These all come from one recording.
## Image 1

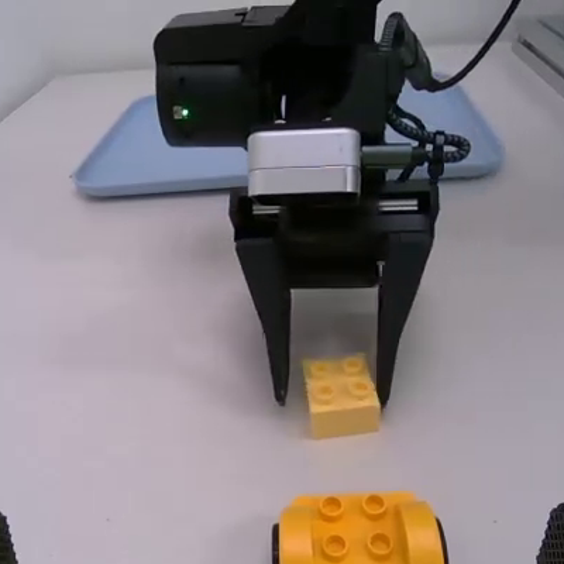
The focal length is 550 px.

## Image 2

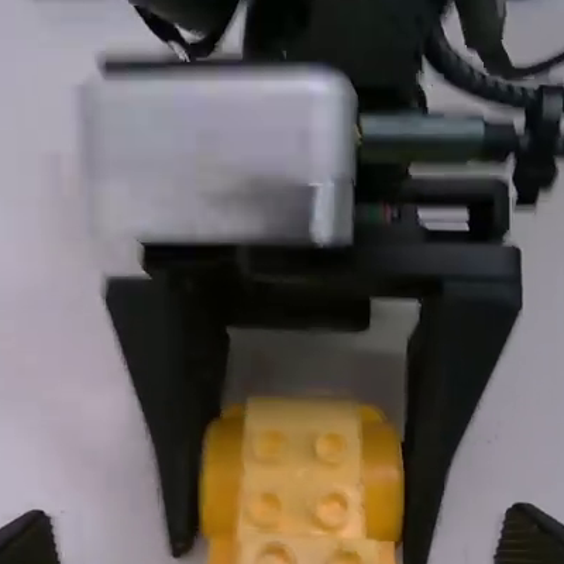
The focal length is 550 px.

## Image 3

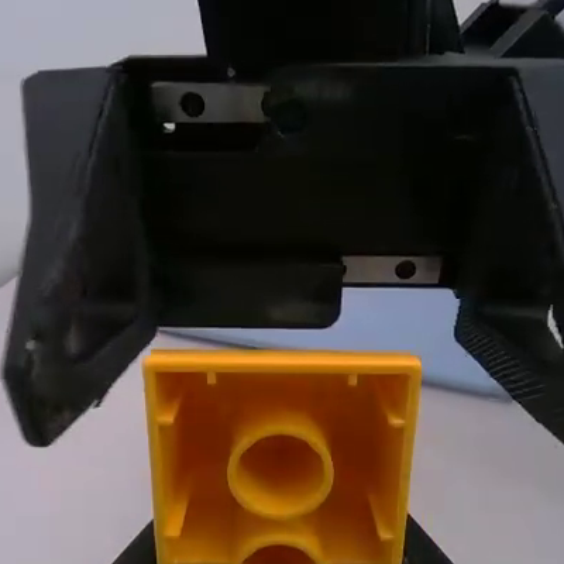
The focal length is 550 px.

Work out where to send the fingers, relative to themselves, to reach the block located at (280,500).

Right: 0.0 cm, then up: 2.4 cm, then back: 1.7 cm.

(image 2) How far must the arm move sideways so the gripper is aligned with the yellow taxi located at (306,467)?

Right: 0.7 cm.

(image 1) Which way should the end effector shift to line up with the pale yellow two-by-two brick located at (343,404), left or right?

Right.

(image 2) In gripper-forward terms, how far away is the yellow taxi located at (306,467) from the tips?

Around 4.1 cm.

